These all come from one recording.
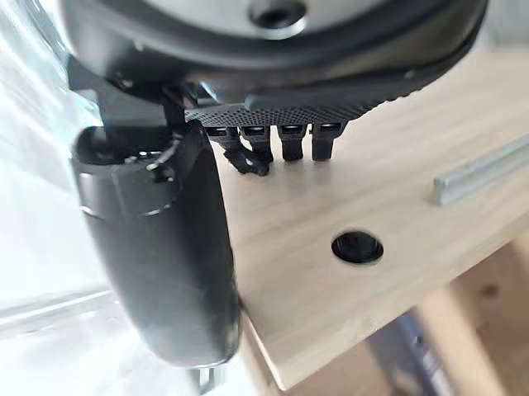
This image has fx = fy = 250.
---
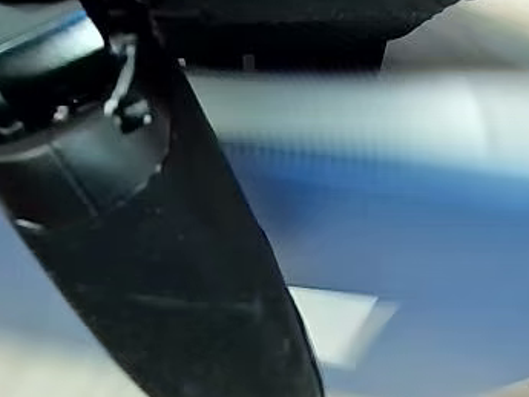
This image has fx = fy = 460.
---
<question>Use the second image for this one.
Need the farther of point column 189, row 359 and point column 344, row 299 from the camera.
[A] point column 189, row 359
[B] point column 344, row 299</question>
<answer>[B]</answer>
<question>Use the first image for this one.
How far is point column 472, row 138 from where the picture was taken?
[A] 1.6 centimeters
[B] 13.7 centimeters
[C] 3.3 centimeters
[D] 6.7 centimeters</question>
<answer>[B]</answer>
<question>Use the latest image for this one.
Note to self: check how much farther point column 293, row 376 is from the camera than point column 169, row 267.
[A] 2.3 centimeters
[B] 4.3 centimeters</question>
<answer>[A]</answer>
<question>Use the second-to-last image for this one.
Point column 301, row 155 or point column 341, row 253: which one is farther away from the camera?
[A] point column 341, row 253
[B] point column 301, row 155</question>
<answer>[B]</answer>
